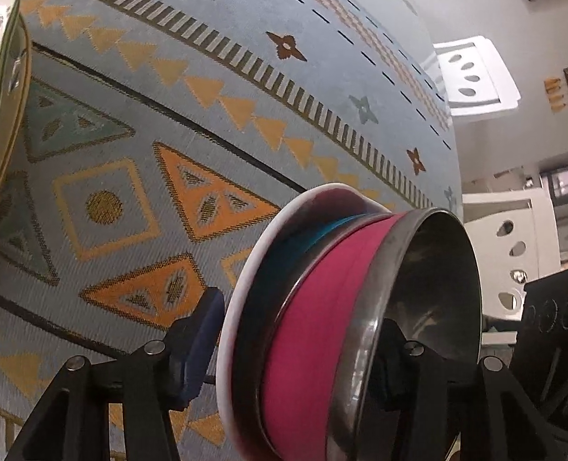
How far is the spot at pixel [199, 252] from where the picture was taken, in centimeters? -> 14.2cm
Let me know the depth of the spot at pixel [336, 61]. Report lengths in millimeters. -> 248mm
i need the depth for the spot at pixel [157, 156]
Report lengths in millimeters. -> 135mm
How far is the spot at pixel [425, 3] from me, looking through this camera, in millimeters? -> 643mm
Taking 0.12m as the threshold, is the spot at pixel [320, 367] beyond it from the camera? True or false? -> false
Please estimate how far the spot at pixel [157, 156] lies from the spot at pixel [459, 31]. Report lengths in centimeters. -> 113.5cm
